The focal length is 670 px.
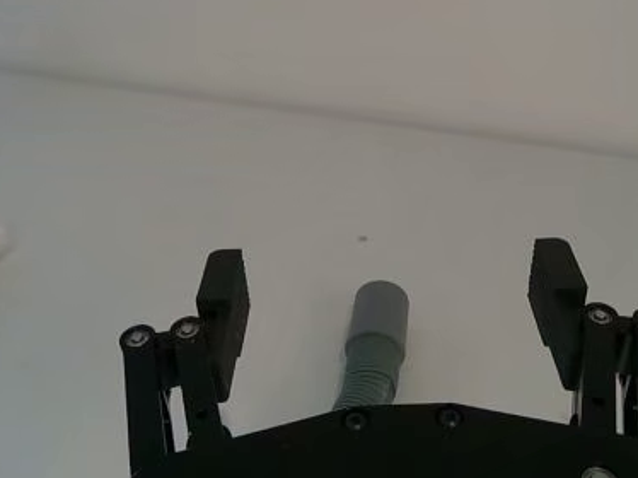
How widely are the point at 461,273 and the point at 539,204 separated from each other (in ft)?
0.318

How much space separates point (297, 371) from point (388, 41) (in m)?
0.285

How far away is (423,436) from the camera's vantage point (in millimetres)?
118

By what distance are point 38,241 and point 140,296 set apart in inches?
3.52

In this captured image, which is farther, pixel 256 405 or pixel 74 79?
pixel 74 79

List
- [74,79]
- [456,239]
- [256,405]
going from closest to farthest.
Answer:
[256,405] < [456,239] < [74,79]

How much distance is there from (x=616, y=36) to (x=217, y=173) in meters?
0.300

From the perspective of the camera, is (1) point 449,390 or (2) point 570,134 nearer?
(1) point 449,390

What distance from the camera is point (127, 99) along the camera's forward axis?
1.905 ft

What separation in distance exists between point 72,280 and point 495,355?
0.239m

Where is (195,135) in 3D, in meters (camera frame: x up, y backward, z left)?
(0.081, -0.527, 0.096)

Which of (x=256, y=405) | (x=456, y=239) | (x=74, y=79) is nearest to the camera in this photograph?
(x=256, y=405)

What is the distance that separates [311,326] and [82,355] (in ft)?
0.381

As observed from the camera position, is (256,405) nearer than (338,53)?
Yes

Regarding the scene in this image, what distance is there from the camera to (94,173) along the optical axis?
483 mm

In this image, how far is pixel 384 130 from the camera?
1.746 feet

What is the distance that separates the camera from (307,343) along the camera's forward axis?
350 millimetres

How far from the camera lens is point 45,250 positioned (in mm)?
418

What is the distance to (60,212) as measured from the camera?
0.447 metres

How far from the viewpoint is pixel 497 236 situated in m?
0.418

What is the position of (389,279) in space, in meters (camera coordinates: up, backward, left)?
(-0.023, -0.389, -0.041)

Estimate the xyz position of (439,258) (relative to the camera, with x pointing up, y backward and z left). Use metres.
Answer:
(-0.012, -0.402, -0.072)

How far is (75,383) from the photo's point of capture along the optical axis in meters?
0.338
